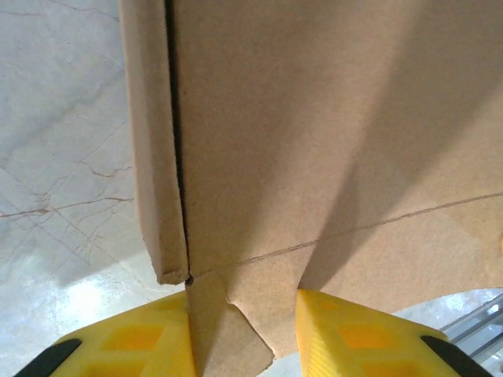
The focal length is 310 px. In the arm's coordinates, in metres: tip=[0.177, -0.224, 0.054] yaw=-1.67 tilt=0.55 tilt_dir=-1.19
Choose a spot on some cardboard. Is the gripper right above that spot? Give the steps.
Cardboard: at (338, 123)
Going straight down, the gripper lands at: (249, 306)
Offset right in the image ≈ 0.024 m
Offset up in the image ≈ 0.054 m
Image right, in the arm's axes = (cos(yaw), sin(yaw)) = (cos(-1.67), sin(-1.67)) = (-0.099, -0.995)
Image up, in the arm's axes = (-sin(yaw), cos(yaw)) = (0.995, -0.099)
Move = offset right × image right + offset up × image up = 0.024 × (-0.099, -0.995) + 0.054 × (0.995, -0.099) = (0.051, -0.029) m
Target = tip + move = (0.177, -0.224) + (0.051, -0.029) = (0.228, -0.253) m
Length of the move = √(0.051² + (-0.029)²) = 0.059 m
Lined up (within 0.02 m)? 0.059 ≥ 0.02, so no
